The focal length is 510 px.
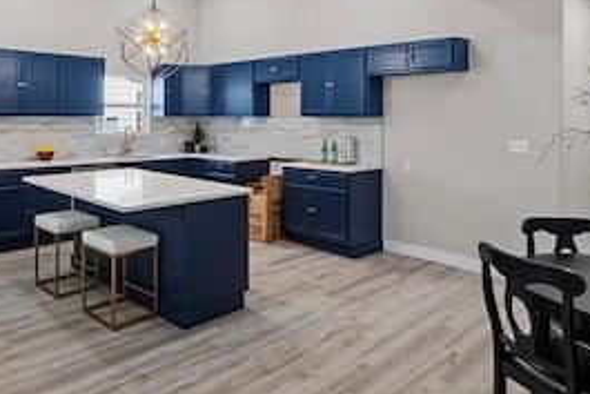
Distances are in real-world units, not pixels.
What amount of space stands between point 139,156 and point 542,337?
5278 millimetres

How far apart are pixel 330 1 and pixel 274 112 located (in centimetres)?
166

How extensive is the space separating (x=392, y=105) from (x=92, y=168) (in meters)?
3.57

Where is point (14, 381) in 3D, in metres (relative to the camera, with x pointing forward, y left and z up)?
(2.89, 1.58, -1.00)

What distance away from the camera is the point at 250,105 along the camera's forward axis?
676 cm

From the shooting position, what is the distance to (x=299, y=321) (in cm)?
393

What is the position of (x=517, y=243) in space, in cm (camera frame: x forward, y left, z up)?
(510, -196, -35)

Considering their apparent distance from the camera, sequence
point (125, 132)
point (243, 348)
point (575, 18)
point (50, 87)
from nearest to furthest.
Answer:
point (243, 348) < point (575, 18) < point (50, 87) < point (125, 132)

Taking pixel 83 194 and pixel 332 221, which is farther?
pixel 332 221

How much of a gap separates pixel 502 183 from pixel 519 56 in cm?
117

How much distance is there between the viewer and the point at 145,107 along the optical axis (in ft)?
23.1

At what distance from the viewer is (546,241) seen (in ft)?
16.6

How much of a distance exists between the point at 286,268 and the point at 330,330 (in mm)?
1440

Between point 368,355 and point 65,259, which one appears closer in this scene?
point 368,355

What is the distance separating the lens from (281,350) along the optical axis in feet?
11.4

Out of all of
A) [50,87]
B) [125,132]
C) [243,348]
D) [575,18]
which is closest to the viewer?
[243,348]

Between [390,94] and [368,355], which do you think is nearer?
[368,355]

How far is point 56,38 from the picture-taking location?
5.83m

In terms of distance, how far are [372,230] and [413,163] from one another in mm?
832

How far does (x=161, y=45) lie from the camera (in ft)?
13.3

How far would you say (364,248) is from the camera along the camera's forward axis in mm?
5655

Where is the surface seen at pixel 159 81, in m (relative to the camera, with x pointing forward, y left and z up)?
(7.05, 2.00, 1.71)

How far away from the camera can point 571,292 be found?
211 centimetres
